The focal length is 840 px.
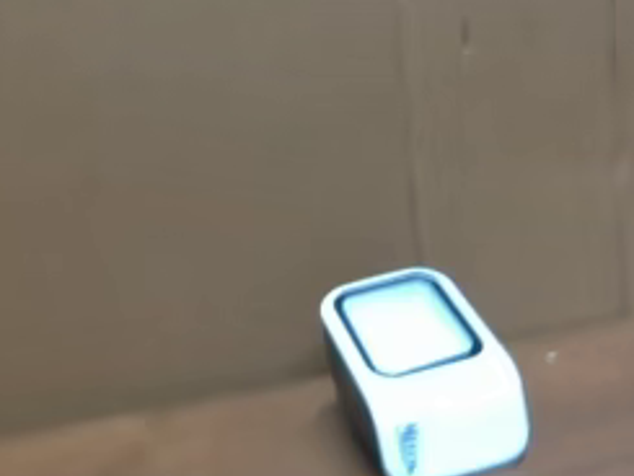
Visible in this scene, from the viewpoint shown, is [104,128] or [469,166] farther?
[469,166]

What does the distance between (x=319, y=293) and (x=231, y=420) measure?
117 millimetres

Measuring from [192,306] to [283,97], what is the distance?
170mm

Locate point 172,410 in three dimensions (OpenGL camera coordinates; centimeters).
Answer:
(-11.2, -13.3, -63.5)

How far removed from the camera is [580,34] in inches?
24.43

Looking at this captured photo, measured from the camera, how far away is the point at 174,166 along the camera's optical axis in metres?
0.605

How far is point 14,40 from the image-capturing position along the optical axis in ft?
1.841

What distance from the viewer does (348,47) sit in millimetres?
598

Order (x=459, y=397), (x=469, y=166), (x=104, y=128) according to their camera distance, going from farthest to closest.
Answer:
(x=469, y=166), (x=104, y=128), (x=459, y=397)

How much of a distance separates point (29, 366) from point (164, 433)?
0.126 metres

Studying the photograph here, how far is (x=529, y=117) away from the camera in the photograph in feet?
2.074

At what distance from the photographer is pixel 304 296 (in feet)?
2.124

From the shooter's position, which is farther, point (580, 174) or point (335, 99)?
point (580, 174)

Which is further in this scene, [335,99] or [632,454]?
[335,99]

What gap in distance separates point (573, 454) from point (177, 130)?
329mm

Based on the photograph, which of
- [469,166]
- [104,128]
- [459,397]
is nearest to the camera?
[459,397]

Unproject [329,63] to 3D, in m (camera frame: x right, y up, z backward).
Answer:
(0.006, 0.120, -0.599)

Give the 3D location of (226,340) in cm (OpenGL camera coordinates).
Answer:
(-7.2, -7.9, -65.0)

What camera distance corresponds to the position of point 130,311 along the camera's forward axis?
2.075 feet

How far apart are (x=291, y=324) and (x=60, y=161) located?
0.213 metres

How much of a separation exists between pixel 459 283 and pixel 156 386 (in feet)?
0.802

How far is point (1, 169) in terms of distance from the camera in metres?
0.586

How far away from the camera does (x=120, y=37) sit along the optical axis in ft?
1.876
